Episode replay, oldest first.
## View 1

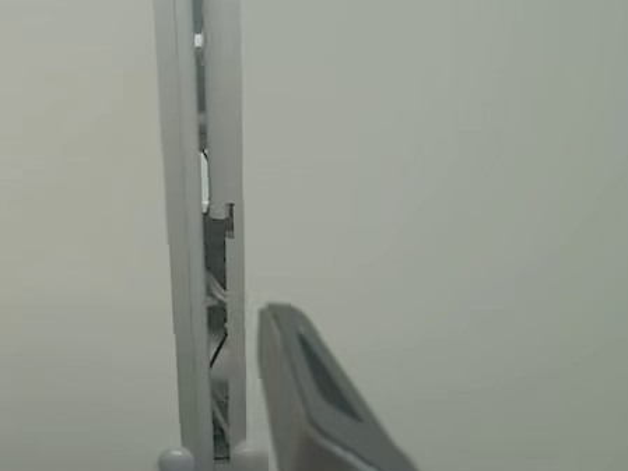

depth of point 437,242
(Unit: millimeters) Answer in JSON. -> {"answer_mm": 683}
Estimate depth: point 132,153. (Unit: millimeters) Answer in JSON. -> {"answer_mm": 623}
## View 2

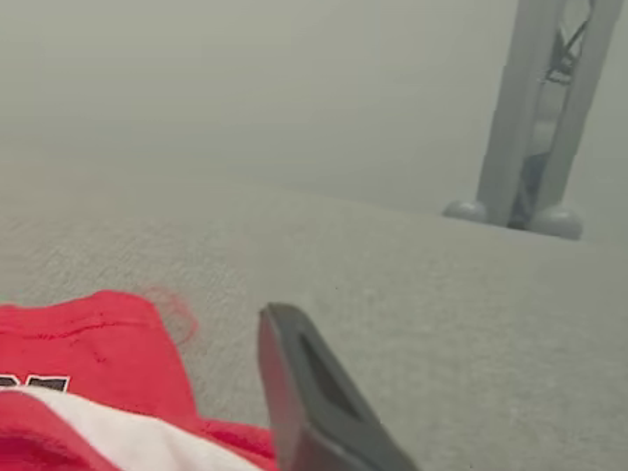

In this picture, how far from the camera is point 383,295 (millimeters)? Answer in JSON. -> {"answer_mm": 316}
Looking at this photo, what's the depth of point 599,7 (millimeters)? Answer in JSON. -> {"answer_mm": 593}
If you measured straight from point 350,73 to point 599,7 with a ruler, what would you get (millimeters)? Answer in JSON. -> {"answer_mm": 188}
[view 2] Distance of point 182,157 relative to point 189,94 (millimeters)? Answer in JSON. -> {"answer_mm": 69}
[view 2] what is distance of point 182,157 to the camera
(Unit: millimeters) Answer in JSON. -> {"answer_mm": 705}
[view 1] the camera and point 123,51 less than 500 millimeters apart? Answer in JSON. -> {"answer": false}
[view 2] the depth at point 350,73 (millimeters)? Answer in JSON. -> {"answer_mm": 639}
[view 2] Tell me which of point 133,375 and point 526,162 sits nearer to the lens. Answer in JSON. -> {"answer": "point 133,375"}
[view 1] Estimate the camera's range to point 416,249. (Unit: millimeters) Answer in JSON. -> {"answer_mm": 683}
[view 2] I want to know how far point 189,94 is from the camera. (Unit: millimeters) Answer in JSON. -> {"answer_mm": 672}
